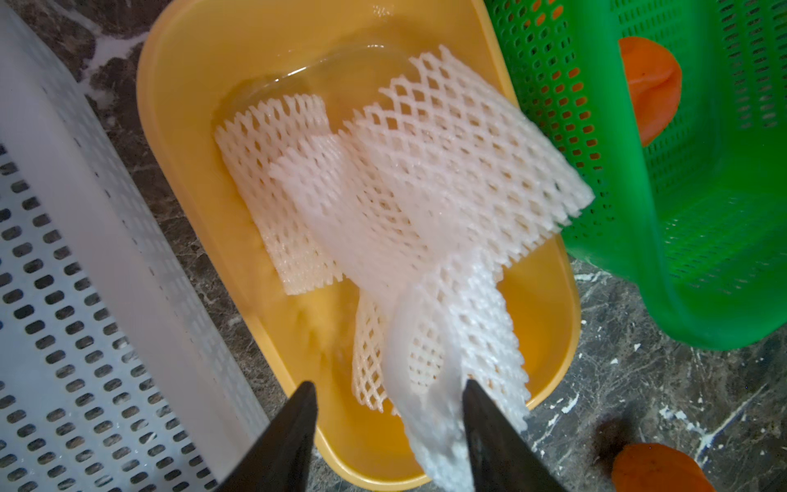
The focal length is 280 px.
Right now, the white basket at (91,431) is 20.2 centimetres from the gripper tips.
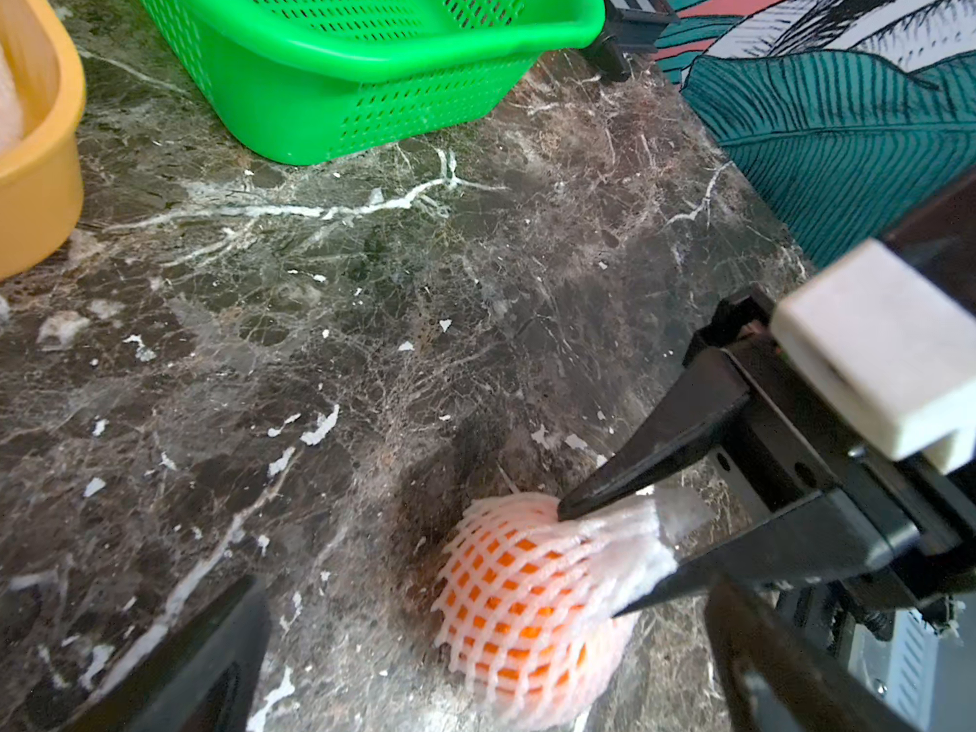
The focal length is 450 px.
Right now, the green basket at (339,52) is 16.7 centimetres from the gripper tips.
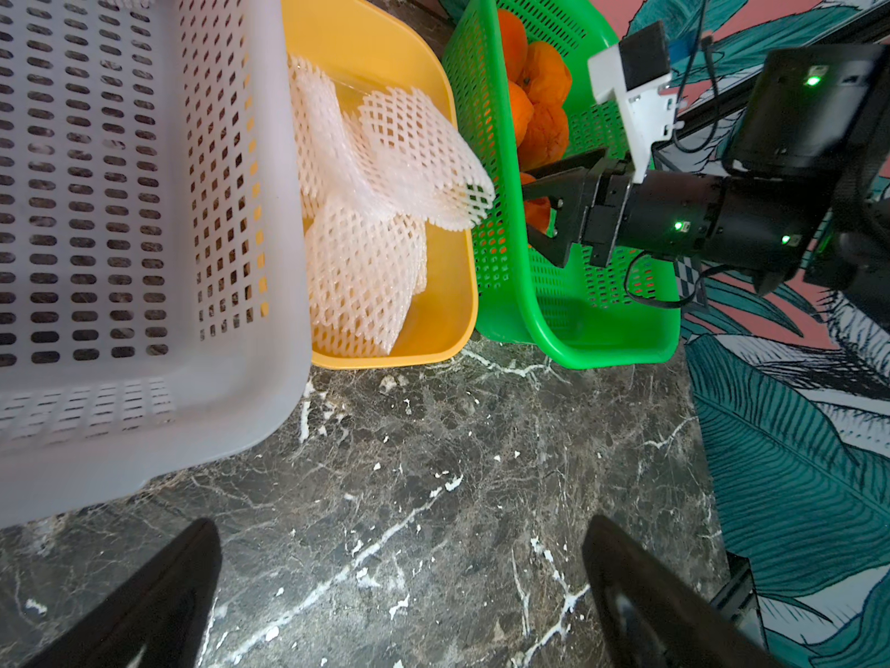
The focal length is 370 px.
Right now, the yellow tray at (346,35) is 32.1 centimetres from the gripper tips.
